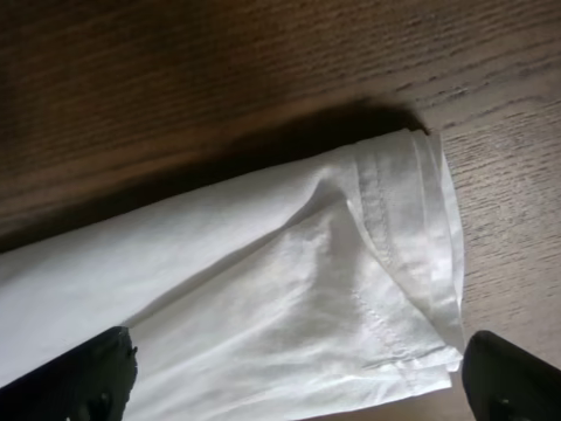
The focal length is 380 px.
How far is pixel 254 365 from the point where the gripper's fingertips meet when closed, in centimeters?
7.6

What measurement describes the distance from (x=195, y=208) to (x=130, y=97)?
42 millimetres

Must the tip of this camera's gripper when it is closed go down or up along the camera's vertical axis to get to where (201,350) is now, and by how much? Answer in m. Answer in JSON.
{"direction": "down", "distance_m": 0.023}

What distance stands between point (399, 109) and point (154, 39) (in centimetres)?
8.5

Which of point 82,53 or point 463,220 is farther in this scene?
point 463,220

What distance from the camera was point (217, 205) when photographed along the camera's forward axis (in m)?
0.134

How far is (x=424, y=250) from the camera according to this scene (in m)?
0.131

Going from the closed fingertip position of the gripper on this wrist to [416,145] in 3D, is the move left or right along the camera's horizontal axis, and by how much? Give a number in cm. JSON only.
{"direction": "right", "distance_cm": 4.0}

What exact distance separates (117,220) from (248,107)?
63 mm

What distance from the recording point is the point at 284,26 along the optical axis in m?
0.119

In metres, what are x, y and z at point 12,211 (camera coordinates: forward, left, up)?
(0.146, 0.100, 0.000)

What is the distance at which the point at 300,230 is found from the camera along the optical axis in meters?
0.134

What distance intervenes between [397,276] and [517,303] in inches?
3.63

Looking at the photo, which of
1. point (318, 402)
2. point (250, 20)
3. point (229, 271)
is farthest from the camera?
point (318, 402)

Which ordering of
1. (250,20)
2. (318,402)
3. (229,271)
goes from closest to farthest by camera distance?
1. (250,20)
2. (229,271)
3. (318,402)

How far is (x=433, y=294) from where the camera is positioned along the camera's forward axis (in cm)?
14.3

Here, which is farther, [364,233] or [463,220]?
[463,220]

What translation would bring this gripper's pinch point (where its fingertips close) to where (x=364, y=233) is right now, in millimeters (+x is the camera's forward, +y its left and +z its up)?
(36, -24, 27)

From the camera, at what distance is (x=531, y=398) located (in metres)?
0.067

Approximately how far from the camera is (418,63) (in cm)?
12.6

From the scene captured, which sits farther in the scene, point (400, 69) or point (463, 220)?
point (463, 220)

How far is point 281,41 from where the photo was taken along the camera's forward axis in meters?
0.121

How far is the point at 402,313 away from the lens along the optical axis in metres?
0.145

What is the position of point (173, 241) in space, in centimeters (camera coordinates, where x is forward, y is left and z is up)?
(13.7, 3.8, -1.1)

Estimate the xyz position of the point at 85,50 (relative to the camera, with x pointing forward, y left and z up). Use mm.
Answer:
(120, 60, 50)

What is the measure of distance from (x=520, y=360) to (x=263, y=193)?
87 millimetres

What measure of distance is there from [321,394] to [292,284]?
71 mm
